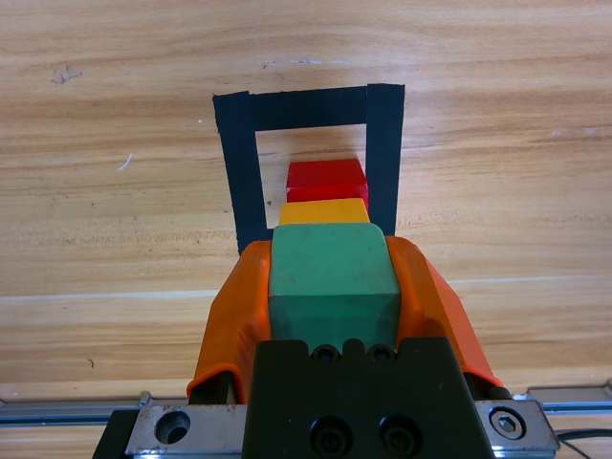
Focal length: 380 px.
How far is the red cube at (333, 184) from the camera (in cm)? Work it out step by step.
Real size ≈ 3.9 cm
Endpoints: (287, 184), (366, 184)
Apparent size = 366 − 287 = 79 px
Distance = focal length × real size / apparent size = 380 × 3.9 / 79 = 18.8 cm
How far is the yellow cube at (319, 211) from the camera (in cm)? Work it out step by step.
Real size ≈ 3.7 cm
Endpoints: (281, 212), (366, 210)
Apparent size = √((366 − 281)² + (212 − 210)²) = 85 px
Distance = focal length × real size / apparent size = 380 × 3.7 / 85 = 16.5 cm
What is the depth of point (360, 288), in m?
0.11
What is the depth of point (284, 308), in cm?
11.2
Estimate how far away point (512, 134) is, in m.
0.21
